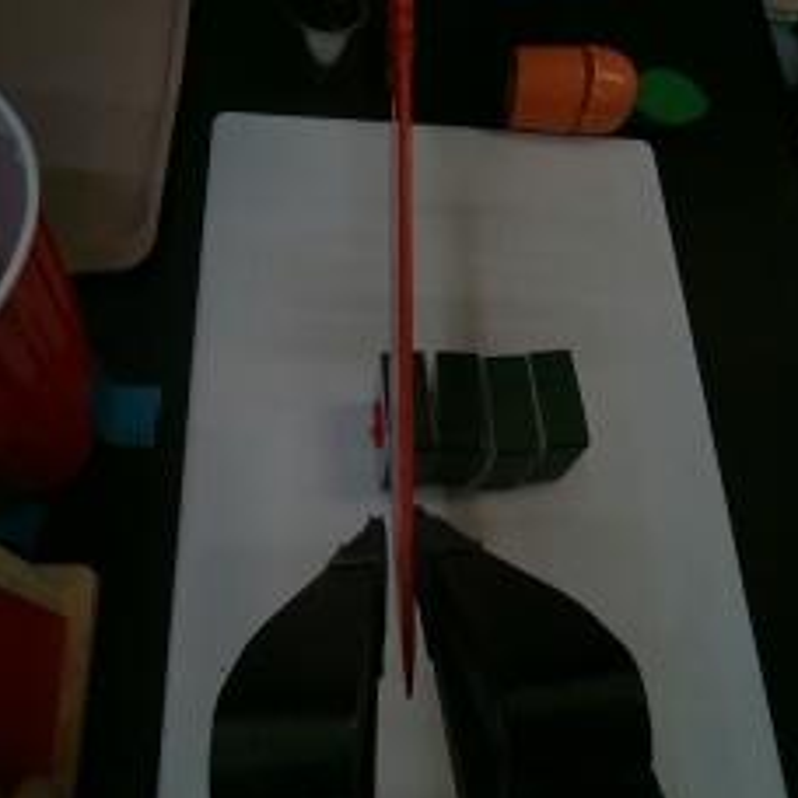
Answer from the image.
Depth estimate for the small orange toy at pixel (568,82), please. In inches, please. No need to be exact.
It's roughly 12 inches from the lens.
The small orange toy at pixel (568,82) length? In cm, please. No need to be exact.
around 8 centimetres
